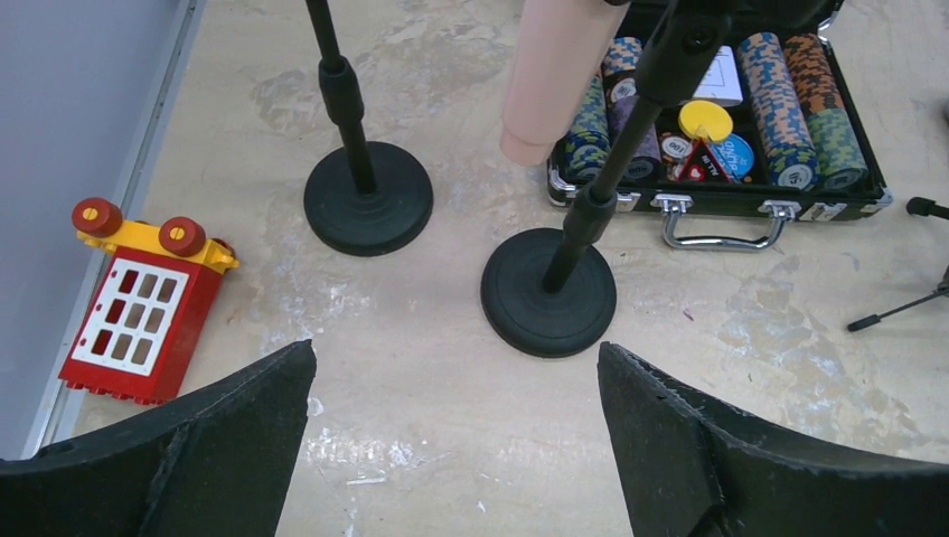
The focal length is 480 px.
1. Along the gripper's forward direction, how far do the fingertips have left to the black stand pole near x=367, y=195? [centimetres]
23.6 cm
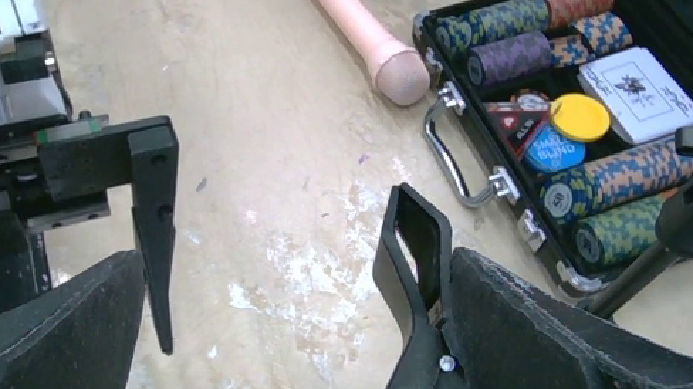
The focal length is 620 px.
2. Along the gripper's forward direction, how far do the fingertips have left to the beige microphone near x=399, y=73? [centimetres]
36.7 cm
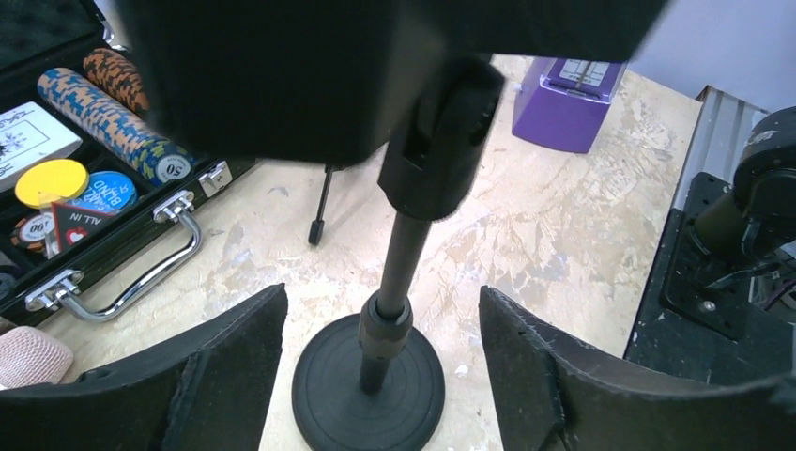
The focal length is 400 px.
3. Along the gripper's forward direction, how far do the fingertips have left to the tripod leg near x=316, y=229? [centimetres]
15.0 cm
